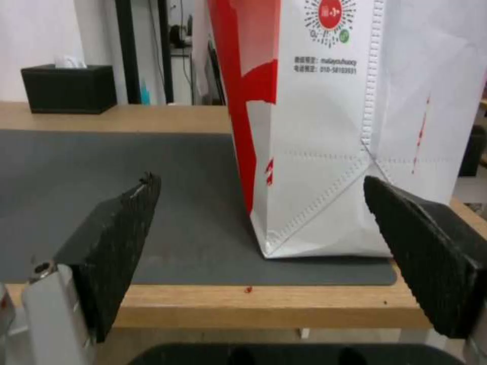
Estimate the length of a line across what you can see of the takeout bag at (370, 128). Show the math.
Actual size ≈ 24.6 cm
Opposite edges: (233, 128), (470, 128)
Apparent size = 470 − 233 = 237 px
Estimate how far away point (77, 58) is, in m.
0.800
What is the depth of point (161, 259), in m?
0.283
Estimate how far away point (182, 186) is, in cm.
40.6
